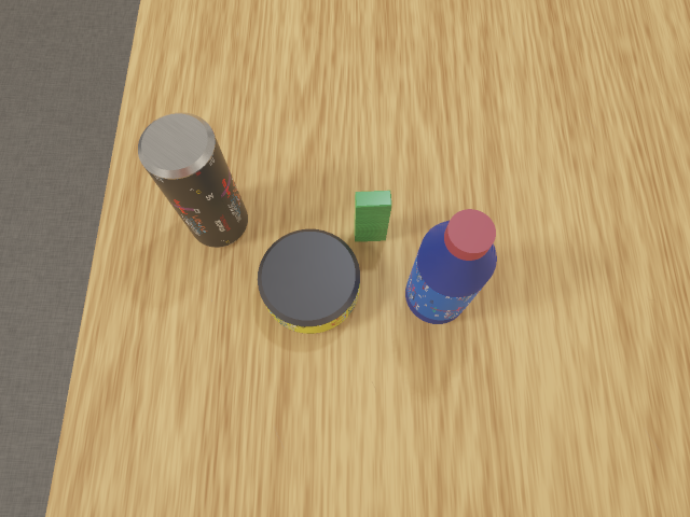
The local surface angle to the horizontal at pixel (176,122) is 0 degrees.
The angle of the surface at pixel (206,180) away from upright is 0 degrees.
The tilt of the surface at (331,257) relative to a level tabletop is 0 degrees.
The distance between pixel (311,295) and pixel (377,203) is 9 cm.
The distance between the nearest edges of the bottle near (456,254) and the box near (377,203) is 4 cm.
